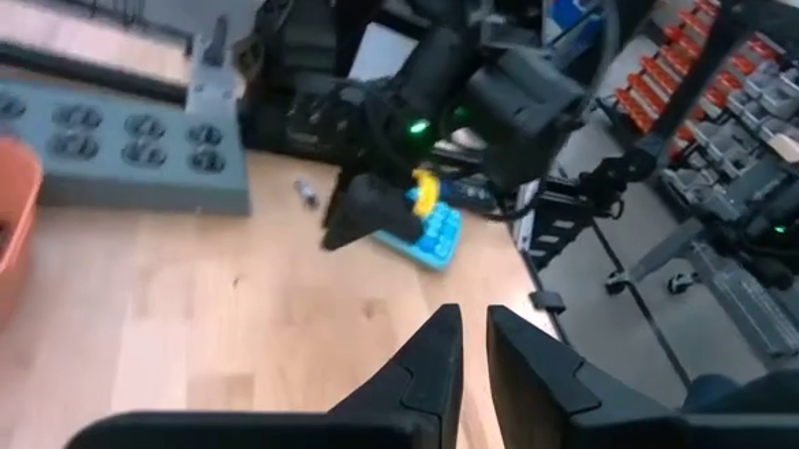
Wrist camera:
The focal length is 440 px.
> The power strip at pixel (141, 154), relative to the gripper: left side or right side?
Left
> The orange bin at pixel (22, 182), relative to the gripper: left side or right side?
Left
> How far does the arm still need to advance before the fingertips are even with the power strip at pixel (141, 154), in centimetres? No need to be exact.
31 centimetres
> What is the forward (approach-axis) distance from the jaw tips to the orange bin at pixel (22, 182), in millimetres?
216 millimetres
